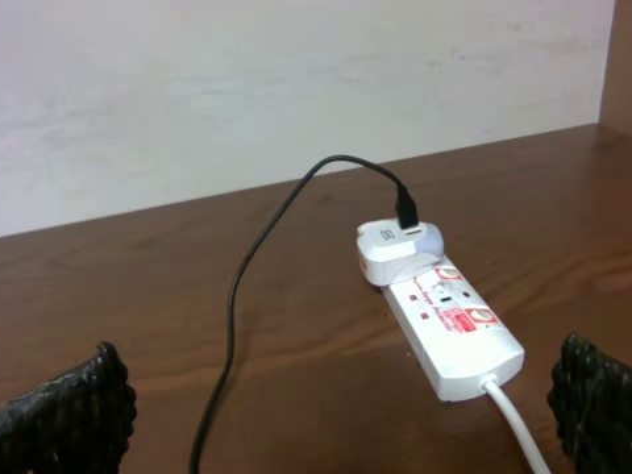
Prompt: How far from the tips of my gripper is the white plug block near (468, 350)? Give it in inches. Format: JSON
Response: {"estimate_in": 8.3}

